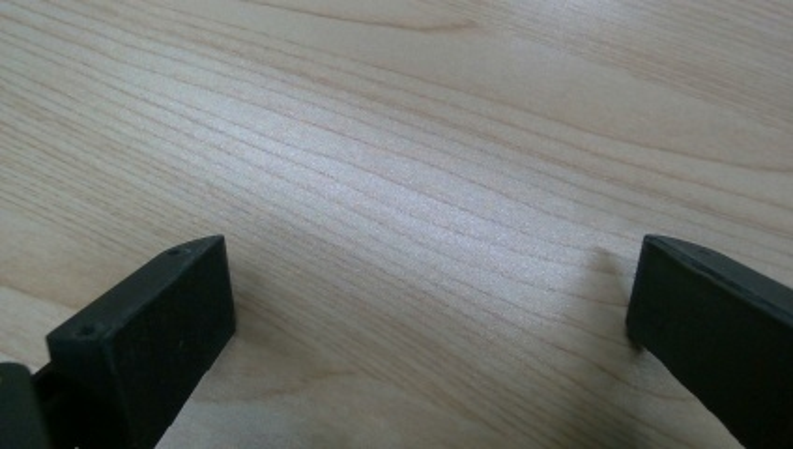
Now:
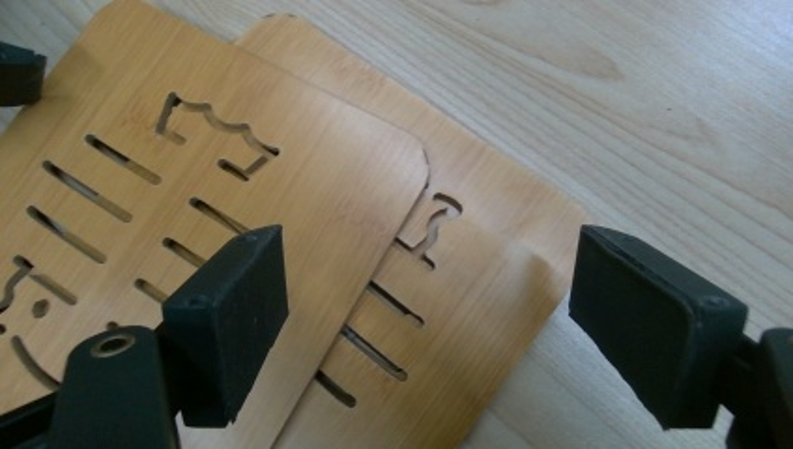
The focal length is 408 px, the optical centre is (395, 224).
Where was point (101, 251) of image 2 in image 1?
out of view
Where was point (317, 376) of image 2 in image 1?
out of view
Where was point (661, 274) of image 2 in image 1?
on the gripper
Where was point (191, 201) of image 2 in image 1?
out of view
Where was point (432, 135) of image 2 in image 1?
out of view
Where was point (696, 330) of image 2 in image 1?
on the gripper
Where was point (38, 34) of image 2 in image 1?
out of view
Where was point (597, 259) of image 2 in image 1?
on the gripper
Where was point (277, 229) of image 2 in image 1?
on the gripper
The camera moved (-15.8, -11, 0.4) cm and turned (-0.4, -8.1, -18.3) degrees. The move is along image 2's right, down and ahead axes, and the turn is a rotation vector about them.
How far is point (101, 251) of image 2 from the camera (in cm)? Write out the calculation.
Same point in image 1: out of view, so can't triangulate
Depth ≈ 13.3 cm
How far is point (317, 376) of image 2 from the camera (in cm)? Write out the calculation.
Same point in image 1: out of view, so can't triangulate
Depth ≈ 12.0 cm
